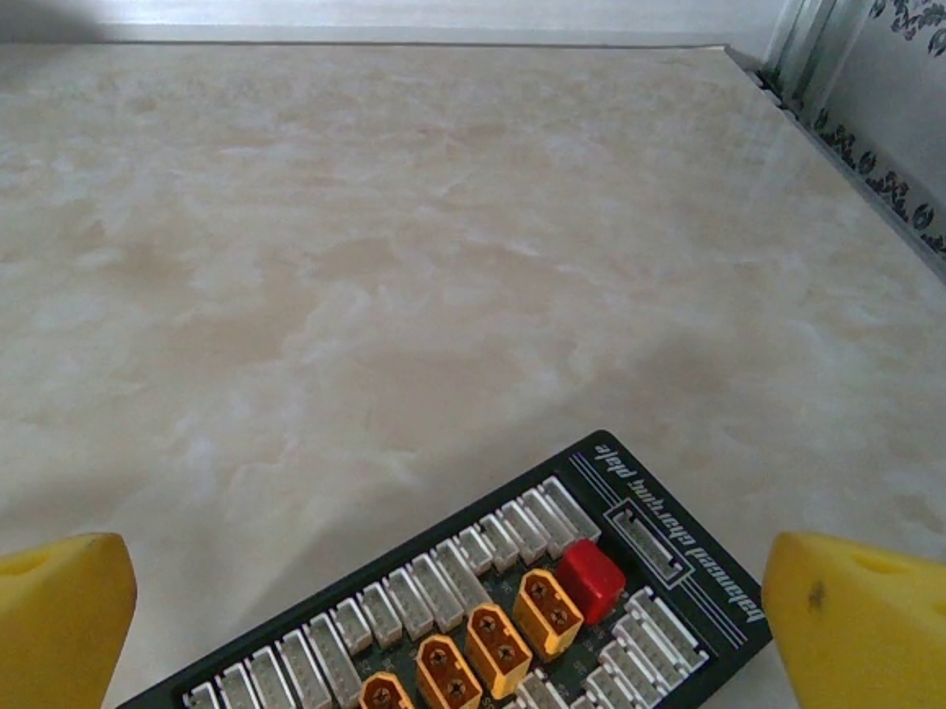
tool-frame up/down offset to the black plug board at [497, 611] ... down by 5.0 centimeters
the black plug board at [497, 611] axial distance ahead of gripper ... 3.1 centimeters
